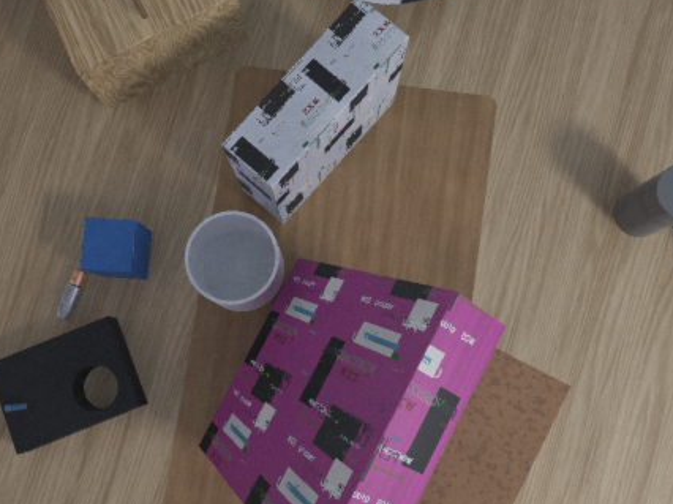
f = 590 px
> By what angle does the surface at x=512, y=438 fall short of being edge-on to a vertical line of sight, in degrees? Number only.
90
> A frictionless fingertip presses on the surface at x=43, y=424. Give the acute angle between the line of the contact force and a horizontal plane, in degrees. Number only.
90
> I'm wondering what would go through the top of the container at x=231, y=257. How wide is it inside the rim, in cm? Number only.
6.1
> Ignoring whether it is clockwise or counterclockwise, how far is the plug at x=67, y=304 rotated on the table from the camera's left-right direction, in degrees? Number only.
71
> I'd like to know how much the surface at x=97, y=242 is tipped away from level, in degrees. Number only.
0
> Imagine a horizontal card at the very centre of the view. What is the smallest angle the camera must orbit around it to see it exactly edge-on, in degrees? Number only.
79
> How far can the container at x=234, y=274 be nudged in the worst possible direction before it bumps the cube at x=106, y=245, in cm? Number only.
4.1
